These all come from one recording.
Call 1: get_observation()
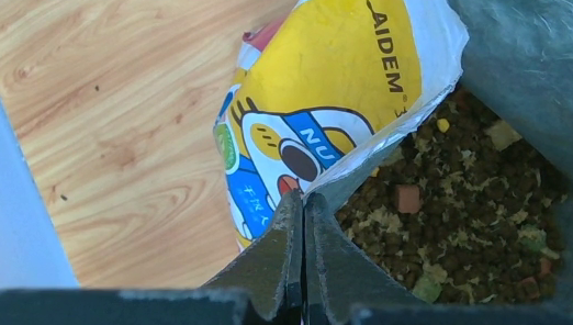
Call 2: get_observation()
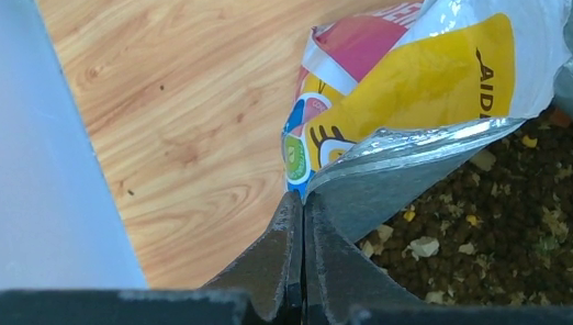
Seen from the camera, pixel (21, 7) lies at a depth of 56.4 centimeters.
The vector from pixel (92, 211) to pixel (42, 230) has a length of 5.8 centimeters.
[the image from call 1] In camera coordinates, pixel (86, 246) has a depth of 49.8 centimeters.
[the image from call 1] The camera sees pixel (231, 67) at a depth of 44.0 centimeters.
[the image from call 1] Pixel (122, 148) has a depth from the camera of 47.7 centimeters.
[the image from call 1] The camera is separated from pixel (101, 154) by 48.3 centimeters.
